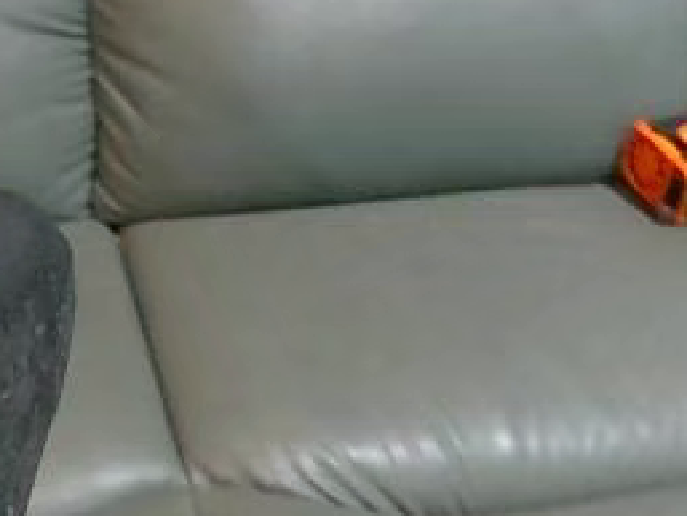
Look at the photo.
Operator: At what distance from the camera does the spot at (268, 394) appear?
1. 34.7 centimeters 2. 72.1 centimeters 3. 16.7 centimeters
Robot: 2.
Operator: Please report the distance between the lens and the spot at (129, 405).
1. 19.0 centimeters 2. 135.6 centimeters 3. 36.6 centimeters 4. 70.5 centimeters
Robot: 4.
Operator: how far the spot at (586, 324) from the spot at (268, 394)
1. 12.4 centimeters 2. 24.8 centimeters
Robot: 2.
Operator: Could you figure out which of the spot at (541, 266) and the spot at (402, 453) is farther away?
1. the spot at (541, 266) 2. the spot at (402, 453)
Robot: 1.
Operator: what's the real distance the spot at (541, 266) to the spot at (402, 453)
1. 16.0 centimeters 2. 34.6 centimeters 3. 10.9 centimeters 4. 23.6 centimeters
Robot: 4.
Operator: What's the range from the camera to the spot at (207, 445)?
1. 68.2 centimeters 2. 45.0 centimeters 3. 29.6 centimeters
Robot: 1.
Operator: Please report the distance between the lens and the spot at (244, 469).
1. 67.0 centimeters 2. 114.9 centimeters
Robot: 1.
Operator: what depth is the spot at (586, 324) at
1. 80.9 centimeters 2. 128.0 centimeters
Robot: 1.
